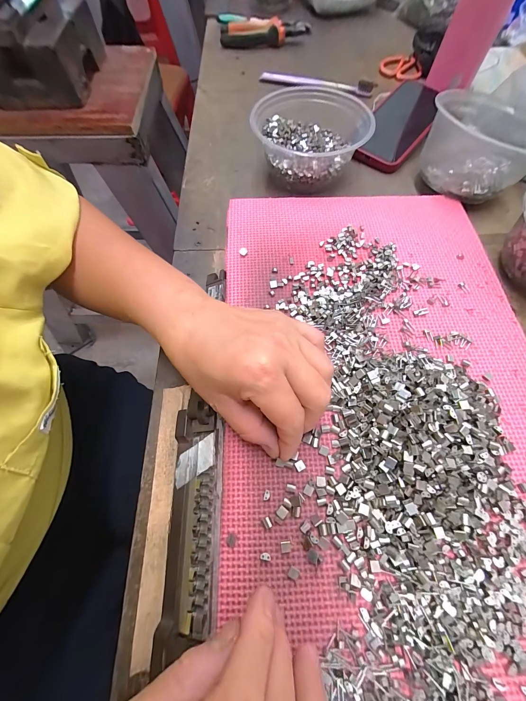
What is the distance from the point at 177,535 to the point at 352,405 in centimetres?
15.3

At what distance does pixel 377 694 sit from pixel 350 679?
15mm

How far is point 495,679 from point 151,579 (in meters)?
0.210

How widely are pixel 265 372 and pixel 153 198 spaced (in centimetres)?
57.8

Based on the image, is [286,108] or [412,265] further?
[286,108]

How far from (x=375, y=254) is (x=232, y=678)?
0.312m

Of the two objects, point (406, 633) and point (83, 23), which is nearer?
point (406, 633)

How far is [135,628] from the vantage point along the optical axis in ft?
0.569

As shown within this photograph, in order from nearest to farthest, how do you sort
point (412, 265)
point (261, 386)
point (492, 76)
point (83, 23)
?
point (261, 386) → point (412, 265) → point (492, 76) → point (83, 23)

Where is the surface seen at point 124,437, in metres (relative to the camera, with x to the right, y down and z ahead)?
(-0.201, 0.126, 0.399)

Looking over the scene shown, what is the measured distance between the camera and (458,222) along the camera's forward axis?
12.02 inches

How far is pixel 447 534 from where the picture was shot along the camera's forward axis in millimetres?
179

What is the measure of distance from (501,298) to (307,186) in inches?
9.43

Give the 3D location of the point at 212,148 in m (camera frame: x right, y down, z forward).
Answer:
(-0.070, -0.279, 0.381)

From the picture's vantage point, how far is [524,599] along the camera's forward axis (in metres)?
0.168

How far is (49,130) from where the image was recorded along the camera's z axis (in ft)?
1.606

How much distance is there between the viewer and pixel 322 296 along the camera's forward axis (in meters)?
0.257

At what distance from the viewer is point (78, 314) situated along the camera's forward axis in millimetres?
900

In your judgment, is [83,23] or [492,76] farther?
[83,23]

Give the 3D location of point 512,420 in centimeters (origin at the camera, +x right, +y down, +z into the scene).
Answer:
(19.5, 5.5, 21.6)

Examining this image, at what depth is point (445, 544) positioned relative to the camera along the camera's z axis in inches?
7.11

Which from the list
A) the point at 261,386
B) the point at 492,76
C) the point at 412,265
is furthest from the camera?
the point at 492,76

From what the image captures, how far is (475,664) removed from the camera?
15.6cm
